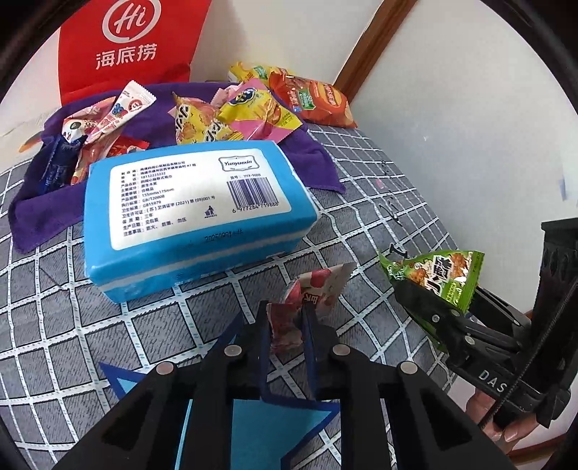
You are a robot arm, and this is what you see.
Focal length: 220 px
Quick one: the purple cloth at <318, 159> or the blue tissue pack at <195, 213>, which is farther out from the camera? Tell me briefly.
My answer is the purple cloth.
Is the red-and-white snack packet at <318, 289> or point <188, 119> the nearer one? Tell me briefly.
The red-and-white snack packet at <318, 289>, it seems.
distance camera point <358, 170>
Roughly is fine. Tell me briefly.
The camera is 33 cm from point <358, 170>.
